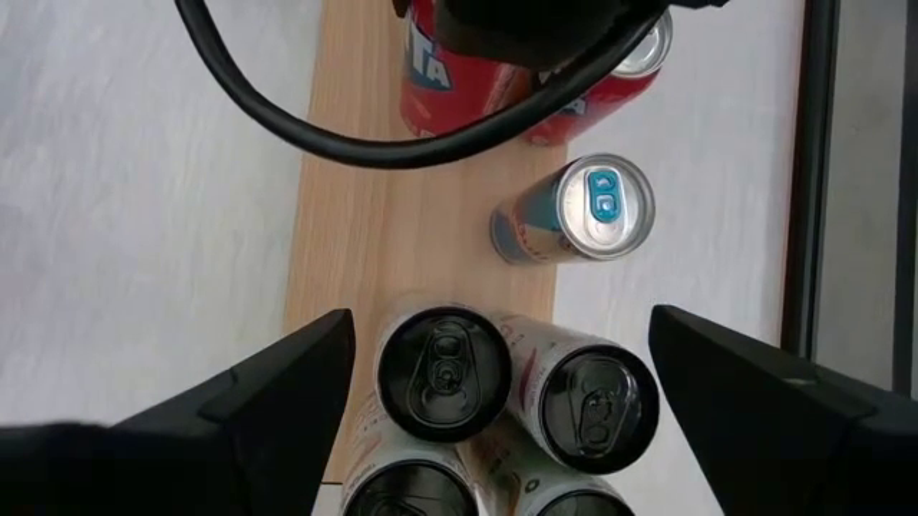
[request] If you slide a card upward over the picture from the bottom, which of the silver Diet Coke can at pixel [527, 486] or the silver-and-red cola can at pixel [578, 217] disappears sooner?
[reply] The silver Diet Coke can
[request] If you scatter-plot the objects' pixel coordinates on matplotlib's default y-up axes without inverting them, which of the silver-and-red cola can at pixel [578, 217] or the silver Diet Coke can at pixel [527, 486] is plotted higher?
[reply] The silver Diet Coke can
